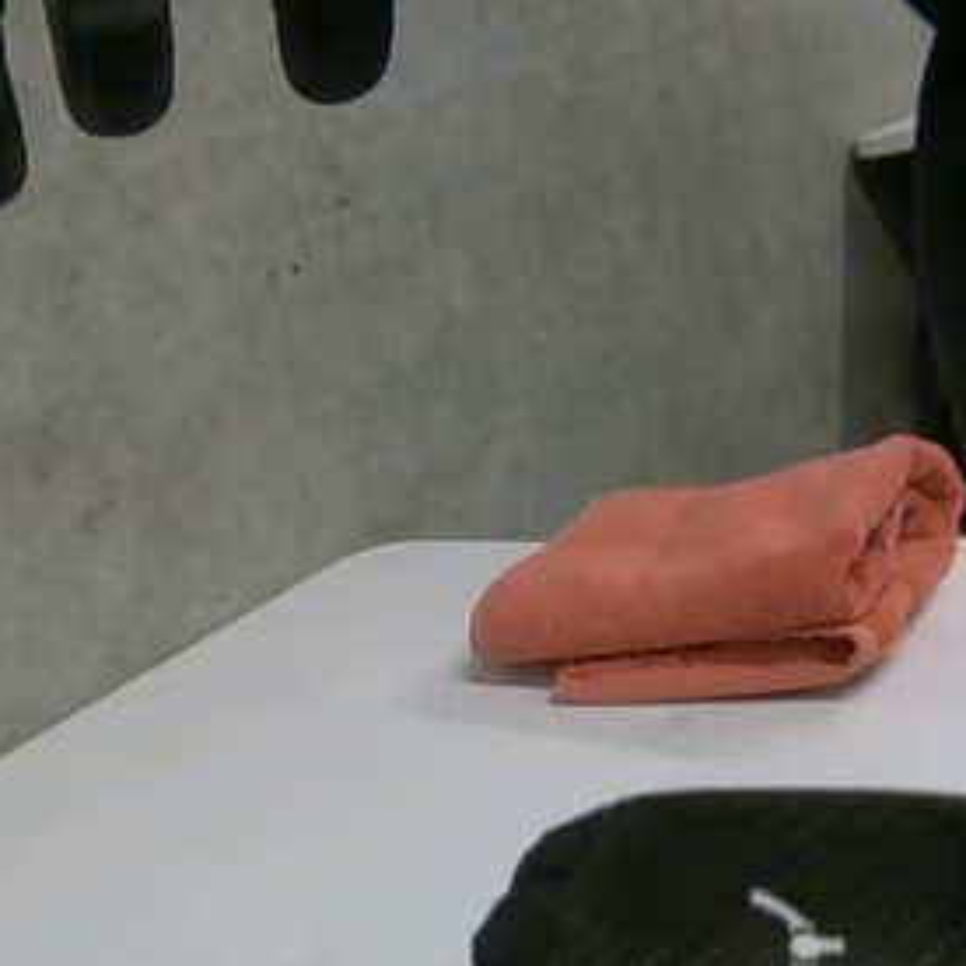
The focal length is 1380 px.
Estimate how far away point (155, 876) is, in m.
0.610
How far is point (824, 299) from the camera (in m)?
1.638
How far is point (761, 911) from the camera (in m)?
0.221
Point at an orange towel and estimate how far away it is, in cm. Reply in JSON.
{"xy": [729, 572], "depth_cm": 61.8}
